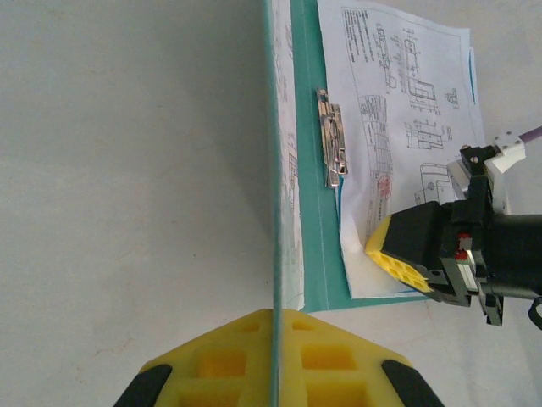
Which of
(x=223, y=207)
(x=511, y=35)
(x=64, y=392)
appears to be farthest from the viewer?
(x=511, y=35)

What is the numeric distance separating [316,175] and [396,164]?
3.81 inches

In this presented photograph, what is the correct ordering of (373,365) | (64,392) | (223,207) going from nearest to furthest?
1. (373,365)
2. (64,392)
3. (223,207)

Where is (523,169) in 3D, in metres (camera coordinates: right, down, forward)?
(0.319, -0.043, 0.417)

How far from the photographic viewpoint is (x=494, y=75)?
43.8 centimetres

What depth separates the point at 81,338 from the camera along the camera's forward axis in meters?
0.205

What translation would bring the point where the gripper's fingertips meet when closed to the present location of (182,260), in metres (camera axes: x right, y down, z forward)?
(-0.065, 0.006, 0.144)

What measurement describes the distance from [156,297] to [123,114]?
133 mm

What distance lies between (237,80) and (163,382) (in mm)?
266

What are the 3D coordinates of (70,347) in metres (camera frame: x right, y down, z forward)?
(-0.123, 0.088, 0.202)

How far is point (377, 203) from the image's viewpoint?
0.312m

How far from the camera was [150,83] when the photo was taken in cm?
25.6

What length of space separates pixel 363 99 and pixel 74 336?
12.17 inches

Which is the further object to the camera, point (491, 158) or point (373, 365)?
point (491, 158)

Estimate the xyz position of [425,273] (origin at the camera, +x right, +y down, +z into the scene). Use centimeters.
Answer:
(11.1, 5.1, 23.8)

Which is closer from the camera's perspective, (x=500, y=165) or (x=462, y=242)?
(x=462, y=242)

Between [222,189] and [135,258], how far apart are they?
0.262 ft

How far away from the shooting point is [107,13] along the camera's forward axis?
0.255m

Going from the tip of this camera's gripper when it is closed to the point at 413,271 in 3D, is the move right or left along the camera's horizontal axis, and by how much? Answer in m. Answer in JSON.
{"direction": "right", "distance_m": 0.105}

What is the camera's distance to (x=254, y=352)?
2.74 inches

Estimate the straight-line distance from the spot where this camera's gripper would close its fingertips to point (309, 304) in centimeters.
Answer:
18.1

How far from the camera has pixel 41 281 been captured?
0.667 ft

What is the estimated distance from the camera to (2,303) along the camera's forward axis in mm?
194

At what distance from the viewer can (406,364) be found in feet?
0.209

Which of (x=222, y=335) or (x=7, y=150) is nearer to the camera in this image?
(x=222, y=335)

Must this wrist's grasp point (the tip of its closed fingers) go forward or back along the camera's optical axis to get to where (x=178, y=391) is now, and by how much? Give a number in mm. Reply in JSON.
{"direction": "back", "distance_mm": 37}

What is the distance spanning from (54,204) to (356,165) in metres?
0.244
